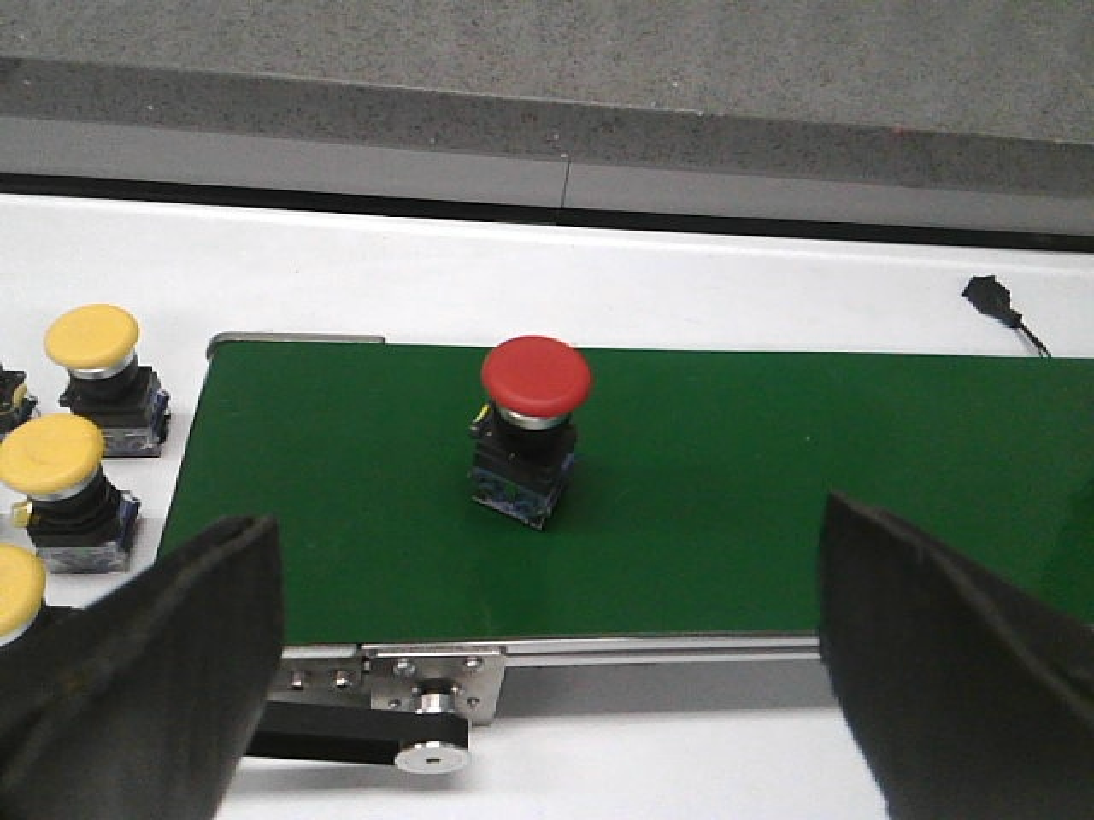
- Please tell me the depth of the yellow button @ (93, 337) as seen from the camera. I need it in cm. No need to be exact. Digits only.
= 37
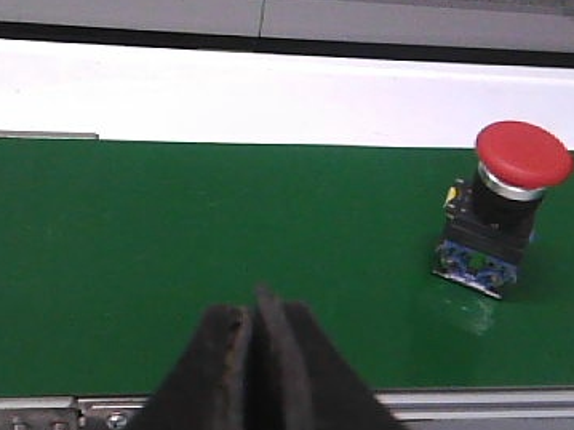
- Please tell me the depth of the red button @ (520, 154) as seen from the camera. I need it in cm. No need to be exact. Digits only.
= 32
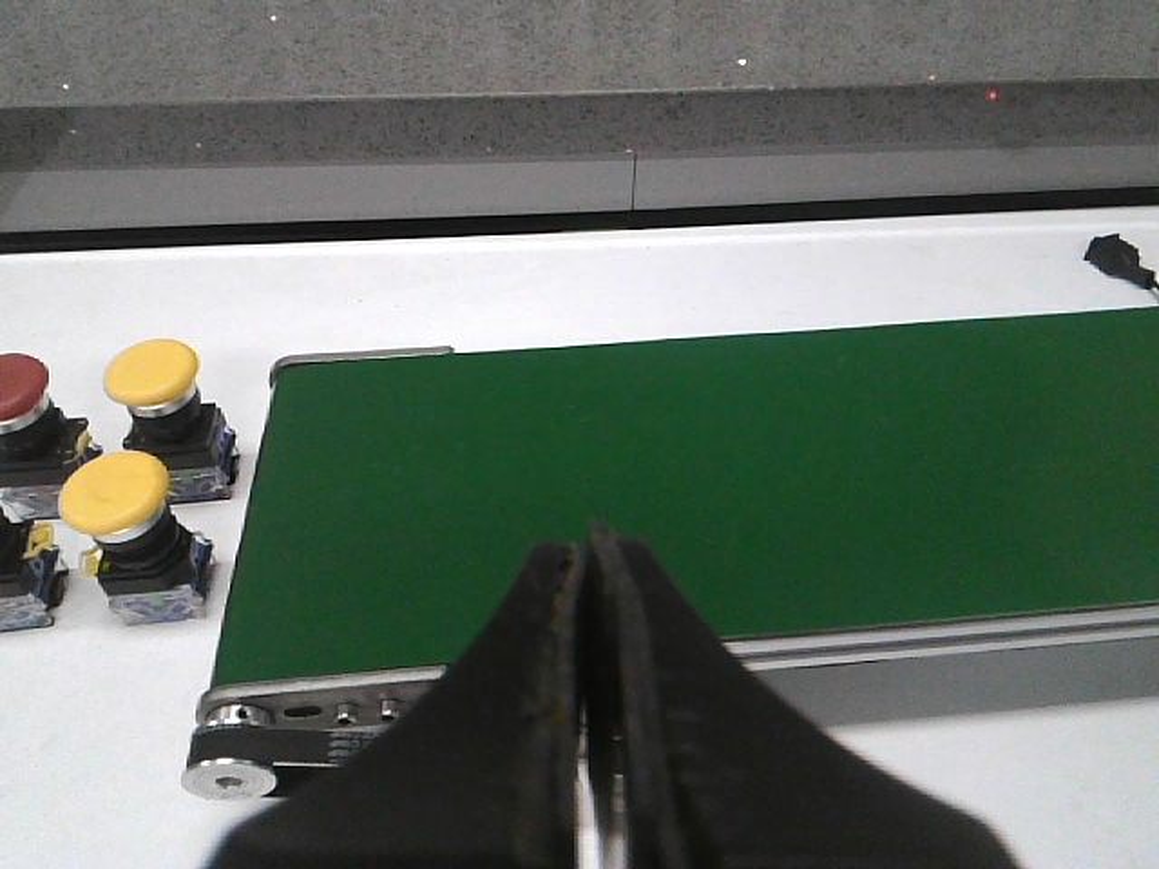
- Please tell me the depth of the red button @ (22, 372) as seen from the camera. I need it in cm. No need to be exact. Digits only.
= 38
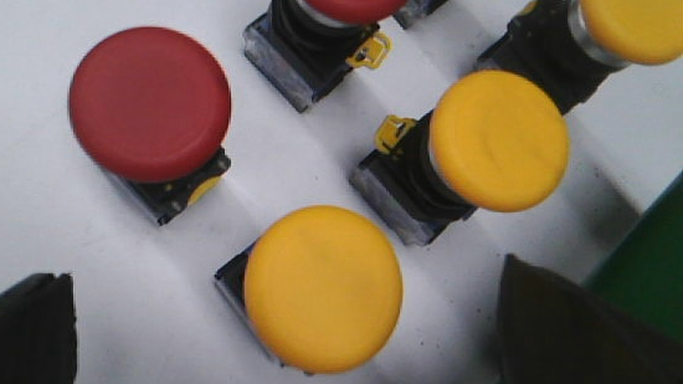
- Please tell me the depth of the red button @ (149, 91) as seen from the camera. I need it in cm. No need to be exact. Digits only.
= 14
